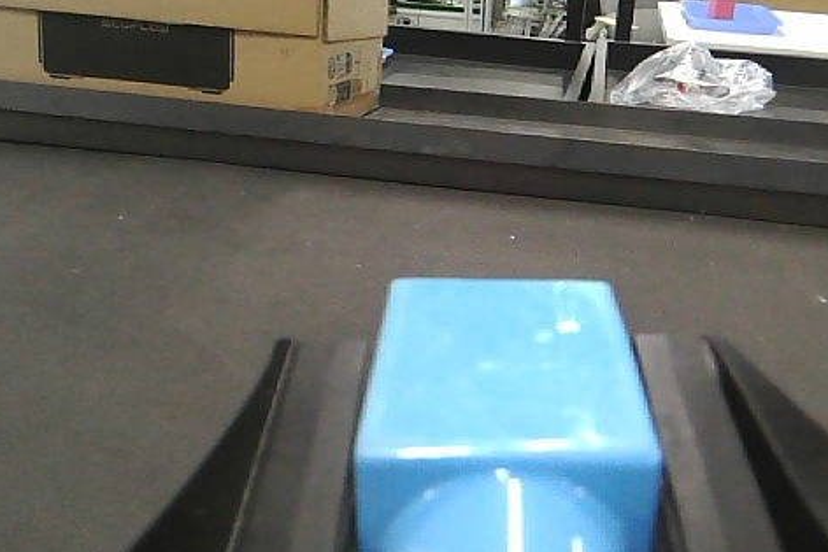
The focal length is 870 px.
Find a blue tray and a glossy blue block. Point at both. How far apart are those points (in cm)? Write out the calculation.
Blue tray: at (742, 18), depth ≈ 215.2 cm
Glossy blue block: at (506, 379), depth ≈ 9.2 cm
Difference across the image ≈ 72.7 cm
Depth difference = 215.2 − 9.2 = 206.0 cm
Total distance = √(difference across the image² + depth difference²) = √(72.7² + 206.0²) = 218.5 cm
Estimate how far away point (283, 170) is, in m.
1.012
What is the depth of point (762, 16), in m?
2.173
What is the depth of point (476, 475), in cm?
8.2
